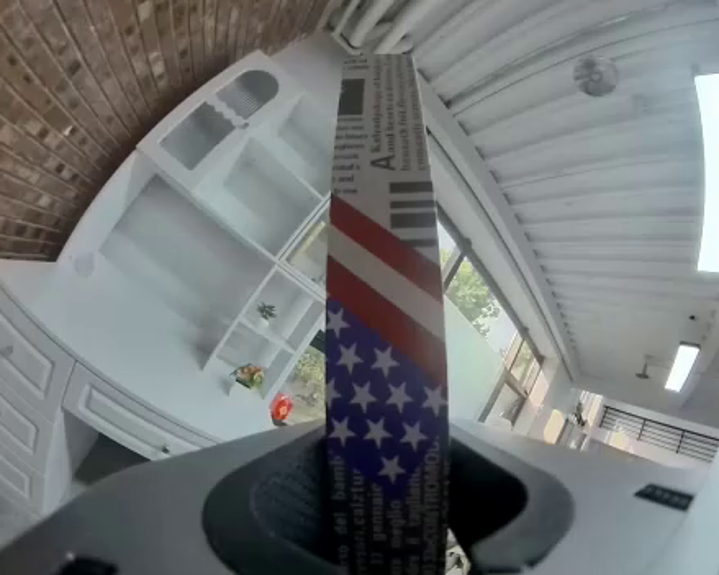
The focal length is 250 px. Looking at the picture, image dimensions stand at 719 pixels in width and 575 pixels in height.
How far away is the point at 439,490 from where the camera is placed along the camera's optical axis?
7.2cm

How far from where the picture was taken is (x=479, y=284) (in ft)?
8.223

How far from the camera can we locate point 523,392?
10.408 feet

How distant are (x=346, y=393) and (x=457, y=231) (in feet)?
7.921

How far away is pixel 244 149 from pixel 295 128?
364 millimetres

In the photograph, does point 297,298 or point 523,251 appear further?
point 523,251

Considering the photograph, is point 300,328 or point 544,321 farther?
point 544,321

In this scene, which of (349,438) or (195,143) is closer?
(349,438)

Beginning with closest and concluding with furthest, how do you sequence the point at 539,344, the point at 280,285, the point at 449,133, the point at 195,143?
1. the point at 195,143
2. the point at 280,285
3. the point at 449,133
4. the point at 539,344

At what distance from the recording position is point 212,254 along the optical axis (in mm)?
1085

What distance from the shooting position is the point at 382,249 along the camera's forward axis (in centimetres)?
9.8

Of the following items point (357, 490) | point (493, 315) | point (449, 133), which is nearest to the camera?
point (357, 490)

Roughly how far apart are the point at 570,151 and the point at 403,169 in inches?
77.25

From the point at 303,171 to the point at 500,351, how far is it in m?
3.001

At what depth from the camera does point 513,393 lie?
3.072 m

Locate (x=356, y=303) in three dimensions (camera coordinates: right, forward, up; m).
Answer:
(-0.001, 0.094, -0.006)

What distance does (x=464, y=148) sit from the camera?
5.367 feet

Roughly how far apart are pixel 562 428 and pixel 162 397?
425.4 centimetres

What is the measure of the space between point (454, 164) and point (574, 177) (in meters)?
0.907

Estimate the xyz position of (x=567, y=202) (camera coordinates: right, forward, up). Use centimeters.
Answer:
(162.2, 152.5, 70.2)

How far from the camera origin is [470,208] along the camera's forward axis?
189.1cm

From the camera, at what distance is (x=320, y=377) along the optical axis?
182.6cm

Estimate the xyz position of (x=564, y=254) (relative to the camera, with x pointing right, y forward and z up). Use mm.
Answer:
(1985, 1954, 347)
